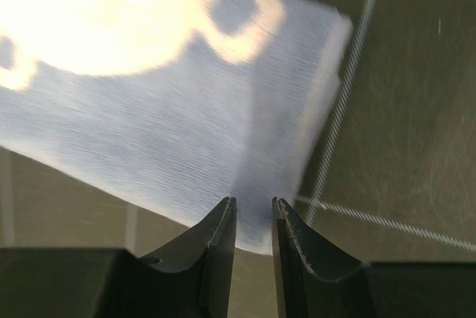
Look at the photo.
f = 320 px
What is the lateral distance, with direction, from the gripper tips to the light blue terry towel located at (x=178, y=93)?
1.6 inches to the left or so.
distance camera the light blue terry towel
Somewhere near 6.7 inches.
